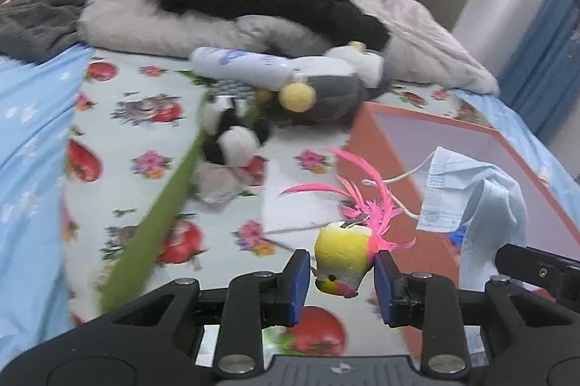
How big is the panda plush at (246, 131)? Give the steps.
Real size: about 9.1 cm
Edge pixels: (204, 131), (270, 131)
Size in the image = 270 - 204 = 66 px
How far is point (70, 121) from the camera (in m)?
0.409
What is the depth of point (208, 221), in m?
0.409
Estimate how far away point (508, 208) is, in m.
0.190
